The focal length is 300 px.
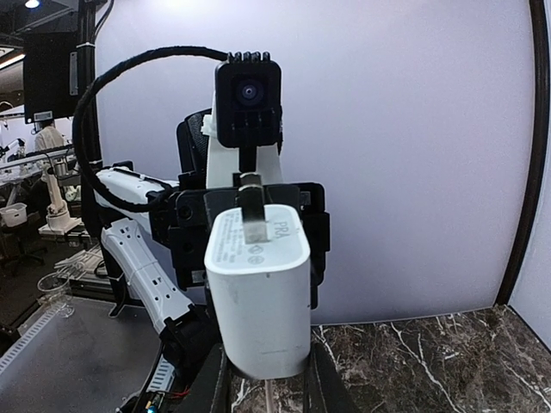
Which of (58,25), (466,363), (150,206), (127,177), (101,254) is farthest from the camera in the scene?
(101,254)

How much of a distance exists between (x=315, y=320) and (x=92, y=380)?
50.0 cm

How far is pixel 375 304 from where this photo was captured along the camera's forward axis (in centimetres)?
63.2

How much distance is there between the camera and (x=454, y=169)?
1.746ft

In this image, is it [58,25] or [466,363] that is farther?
[58,25]

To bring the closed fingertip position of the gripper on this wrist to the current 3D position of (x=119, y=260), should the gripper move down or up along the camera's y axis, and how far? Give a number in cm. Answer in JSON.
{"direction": "down", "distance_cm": 3.5}

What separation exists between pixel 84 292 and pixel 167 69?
24.41 inches

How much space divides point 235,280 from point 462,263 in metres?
0.72

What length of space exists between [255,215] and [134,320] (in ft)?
2.16

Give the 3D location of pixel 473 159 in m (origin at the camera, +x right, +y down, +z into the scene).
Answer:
(0.442, -0.102, 0.523)

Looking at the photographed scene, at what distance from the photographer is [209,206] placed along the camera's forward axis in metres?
0.16

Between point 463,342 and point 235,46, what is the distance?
2.466ft

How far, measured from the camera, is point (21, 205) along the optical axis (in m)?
2.27

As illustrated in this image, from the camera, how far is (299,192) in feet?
0.55

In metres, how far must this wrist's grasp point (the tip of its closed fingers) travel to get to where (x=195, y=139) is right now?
0.20

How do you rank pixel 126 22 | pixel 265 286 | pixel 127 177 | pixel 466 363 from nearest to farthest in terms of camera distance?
pixel 265 286 → pixel 127 177 → pixel 466 363 → pixel 126 22

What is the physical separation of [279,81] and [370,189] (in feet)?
1.47

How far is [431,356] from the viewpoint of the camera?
46.9 centimetres

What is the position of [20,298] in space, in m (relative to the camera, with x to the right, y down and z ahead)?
(-2.016, 0.749, 1.743)

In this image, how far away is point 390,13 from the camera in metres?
0.45

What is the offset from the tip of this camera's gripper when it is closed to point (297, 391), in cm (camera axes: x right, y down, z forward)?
(5.1, 26.1, 34.1)

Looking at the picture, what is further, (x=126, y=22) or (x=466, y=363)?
(x=126, y=22)

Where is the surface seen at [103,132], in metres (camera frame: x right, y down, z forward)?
(-0.352, -0.160, 0.557)

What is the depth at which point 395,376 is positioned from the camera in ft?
1.44

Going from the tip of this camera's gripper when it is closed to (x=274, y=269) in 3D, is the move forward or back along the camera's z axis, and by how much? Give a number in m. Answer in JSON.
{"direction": "back", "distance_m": 0.028}

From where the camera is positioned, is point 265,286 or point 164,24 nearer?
point 265,286

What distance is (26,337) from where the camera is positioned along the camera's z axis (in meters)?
0.49
